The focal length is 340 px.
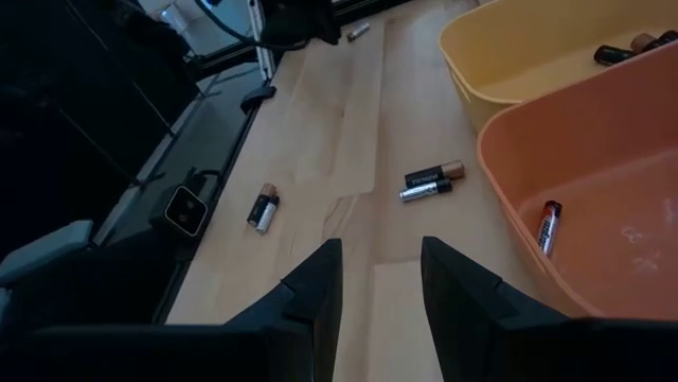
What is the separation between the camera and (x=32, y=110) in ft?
6.28

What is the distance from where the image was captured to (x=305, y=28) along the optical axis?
440 millimetres

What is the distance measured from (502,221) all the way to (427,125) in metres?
0.14

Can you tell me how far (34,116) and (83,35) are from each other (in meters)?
0.68

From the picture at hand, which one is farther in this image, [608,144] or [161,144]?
[161,144]

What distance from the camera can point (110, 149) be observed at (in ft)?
7.53

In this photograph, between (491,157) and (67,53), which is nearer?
(491,157)

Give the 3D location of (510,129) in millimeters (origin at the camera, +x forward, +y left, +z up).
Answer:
(211, -104, 39)

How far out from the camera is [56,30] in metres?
2.09

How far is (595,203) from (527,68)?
165 millimetres

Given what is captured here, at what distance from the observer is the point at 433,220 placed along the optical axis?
0.27m

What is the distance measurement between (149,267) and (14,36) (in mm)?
2393

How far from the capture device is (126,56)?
97.57 inches

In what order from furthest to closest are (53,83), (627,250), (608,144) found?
1. (53,83)
2. (608,144)
3. (627,250)

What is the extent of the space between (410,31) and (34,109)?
2337 mm

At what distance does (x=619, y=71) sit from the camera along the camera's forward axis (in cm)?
19.8

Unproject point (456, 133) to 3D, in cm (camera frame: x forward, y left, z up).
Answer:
(32.5, -10.8, 5.7)

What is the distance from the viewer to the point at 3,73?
1823 millimetres

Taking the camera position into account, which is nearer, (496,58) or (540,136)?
(540,136)

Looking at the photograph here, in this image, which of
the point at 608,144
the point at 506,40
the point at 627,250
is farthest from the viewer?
the point at 506,40

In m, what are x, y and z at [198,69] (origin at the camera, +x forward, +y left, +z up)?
(0.725, 0.304, 0.264)

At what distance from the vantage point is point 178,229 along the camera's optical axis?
34.7 cm

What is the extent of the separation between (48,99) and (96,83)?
340 mm
